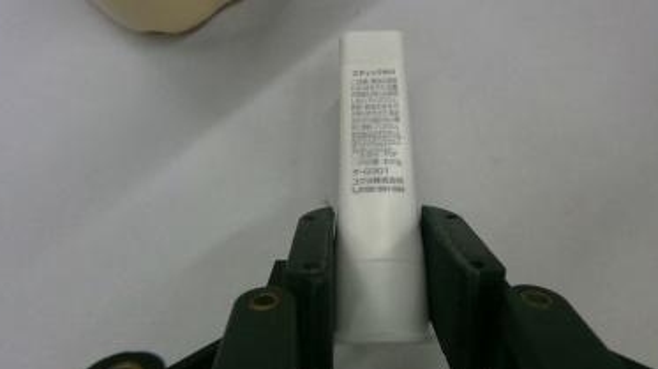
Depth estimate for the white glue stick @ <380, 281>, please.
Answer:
Approximately 0.080m
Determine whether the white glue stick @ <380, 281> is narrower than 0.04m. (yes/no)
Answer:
Yes
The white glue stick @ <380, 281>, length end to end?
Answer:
Approximately 0.075m
